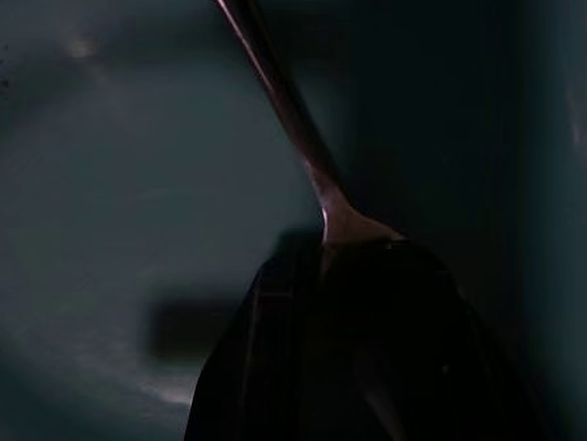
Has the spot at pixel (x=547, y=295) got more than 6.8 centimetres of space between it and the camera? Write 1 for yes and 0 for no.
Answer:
1
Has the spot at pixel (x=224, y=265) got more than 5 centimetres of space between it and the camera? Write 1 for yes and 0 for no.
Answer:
1
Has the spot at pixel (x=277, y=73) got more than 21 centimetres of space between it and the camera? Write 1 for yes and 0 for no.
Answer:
0
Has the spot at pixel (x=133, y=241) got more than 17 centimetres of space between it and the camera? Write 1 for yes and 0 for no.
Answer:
0
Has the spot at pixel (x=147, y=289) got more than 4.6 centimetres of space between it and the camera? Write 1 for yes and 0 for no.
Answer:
1
